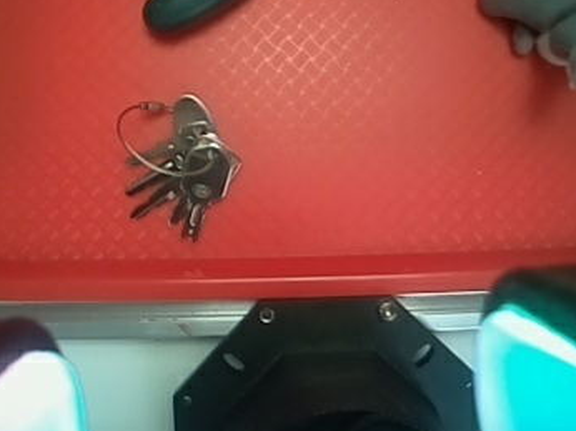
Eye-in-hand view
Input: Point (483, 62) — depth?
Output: 28.8 cm
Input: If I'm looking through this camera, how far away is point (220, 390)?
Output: 27.2 cm
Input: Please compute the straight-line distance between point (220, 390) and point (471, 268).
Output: 14.0 cm
